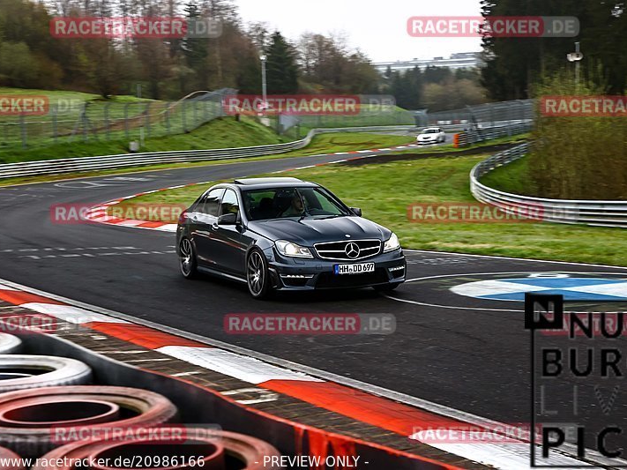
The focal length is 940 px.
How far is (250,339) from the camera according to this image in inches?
357

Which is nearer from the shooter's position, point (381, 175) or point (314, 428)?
point (314, 428)

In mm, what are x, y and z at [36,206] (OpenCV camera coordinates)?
(-8700, -887, 29589)

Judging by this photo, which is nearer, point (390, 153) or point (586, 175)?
point (586, 175)

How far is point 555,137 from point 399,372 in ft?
77.7

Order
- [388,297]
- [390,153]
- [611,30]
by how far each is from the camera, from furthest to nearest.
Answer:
[611,30]
[390,153]
[388,297]

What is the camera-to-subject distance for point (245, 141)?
66.7 meters

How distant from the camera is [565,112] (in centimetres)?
2910

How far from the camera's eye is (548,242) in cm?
1931

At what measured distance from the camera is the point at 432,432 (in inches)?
196

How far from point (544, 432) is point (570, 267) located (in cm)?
951

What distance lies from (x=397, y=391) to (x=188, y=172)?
40.4 meters

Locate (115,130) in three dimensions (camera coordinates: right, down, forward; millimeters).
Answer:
(-12053, -6321, 57222)

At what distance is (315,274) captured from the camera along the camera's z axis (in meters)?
11.0

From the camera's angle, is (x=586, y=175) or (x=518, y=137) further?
(x=518, y=137)

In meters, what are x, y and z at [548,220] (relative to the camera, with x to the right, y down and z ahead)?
(6.55, -0.42, 26.33)

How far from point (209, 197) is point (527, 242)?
8.19 metres

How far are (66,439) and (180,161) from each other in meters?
51.5

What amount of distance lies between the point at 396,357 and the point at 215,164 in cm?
4705

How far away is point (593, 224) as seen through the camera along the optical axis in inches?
986

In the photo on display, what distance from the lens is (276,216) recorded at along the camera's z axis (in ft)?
39.9

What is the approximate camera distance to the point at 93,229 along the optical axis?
855 inches

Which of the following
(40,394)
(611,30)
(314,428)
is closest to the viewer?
(314,428)
